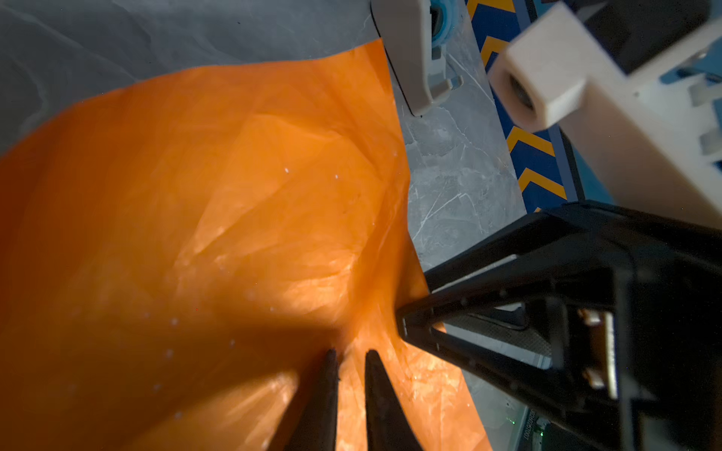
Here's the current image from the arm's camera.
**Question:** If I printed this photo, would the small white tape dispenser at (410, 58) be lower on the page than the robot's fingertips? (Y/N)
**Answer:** N

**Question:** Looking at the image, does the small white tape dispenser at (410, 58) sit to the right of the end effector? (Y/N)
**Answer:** Y

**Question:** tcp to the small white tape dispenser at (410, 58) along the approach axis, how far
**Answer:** 23.4 centimeters

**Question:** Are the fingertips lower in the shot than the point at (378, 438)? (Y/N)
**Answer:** N

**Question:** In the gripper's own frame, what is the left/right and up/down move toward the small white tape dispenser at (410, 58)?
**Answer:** 5.7 centimeters to the right, 11.0 centimeters up

